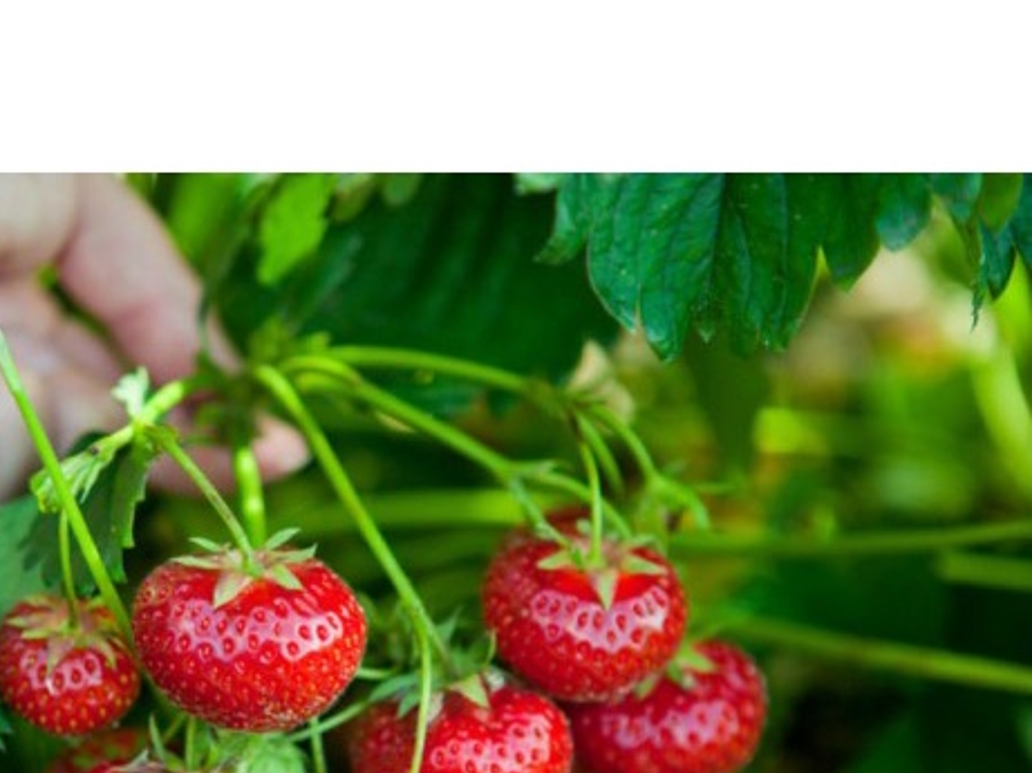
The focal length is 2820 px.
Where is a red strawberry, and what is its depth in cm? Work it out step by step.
Location: (249, 637)
Endpoints: (135, 624), (361, 650)
Span in the image = sqrt((361 - 135)**2 + (650 - 624)**2) = 227 px
True span ~ 3.3 cm
Depth = focal length * true span / span in the image = 2820 * 3.3 / 227 = 41.0 cm
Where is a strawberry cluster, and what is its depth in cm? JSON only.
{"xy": [406, 747], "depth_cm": 43.2}
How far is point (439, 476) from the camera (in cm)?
61.0
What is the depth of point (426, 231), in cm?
51.8
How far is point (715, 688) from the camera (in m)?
0.467
